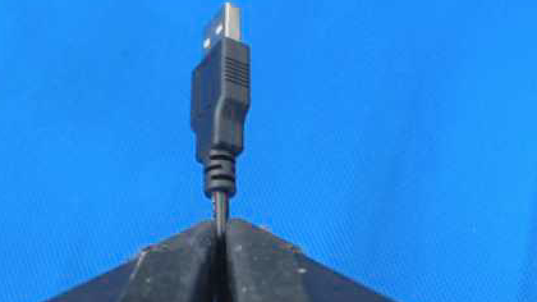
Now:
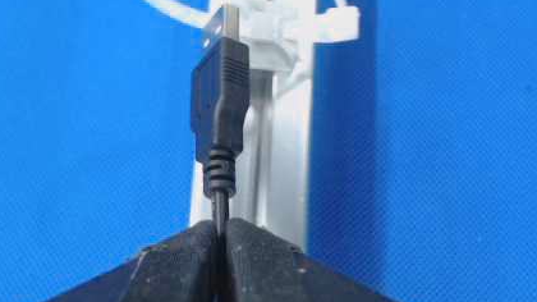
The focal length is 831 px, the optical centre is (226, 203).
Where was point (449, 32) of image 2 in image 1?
out of view
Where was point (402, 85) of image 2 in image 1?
out of view
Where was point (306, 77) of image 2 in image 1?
out of view
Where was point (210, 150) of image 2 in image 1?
moved
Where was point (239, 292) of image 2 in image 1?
on the gripper
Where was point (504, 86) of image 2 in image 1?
out of view
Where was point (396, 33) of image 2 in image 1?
out of view
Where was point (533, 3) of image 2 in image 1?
out of view
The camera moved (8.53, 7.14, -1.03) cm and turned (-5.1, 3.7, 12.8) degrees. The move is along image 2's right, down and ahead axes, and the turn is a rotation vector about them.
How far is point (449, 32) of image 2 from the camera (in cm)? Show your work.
Match in image 1: out of view, so can't triangulate
Depth: about 25.8 cm
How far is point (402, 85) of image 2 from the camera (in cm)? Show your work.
Match in image 1: out of view, so can't triangulate
Depth: about 25.1 cm
